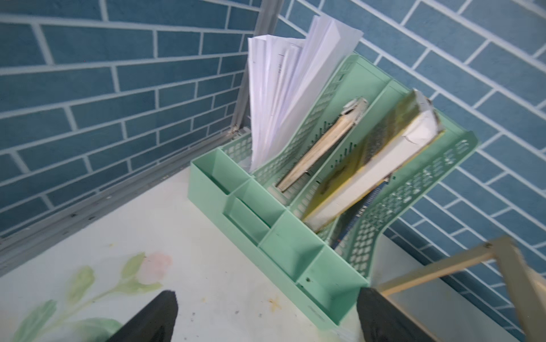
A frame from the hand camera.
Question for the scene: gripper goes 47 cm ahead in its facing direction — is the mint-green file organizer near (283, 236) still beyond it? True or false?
false
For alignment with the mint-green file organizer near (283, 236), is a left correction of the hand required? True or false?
false
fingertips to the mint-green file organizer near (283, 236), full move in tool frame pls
3.1 cm right, 15.2 cm down, 20.8 cm forward
